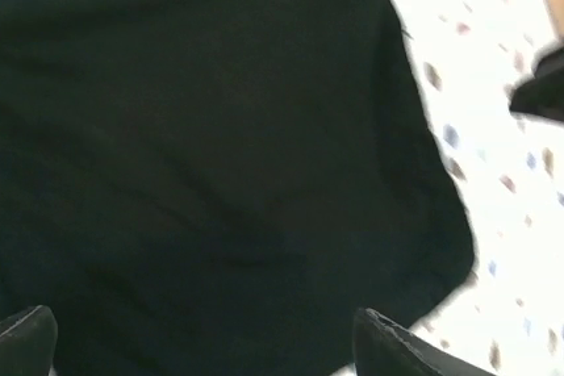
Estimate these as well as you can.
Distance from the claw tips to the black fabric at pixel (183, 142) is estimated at 13 centimeters.
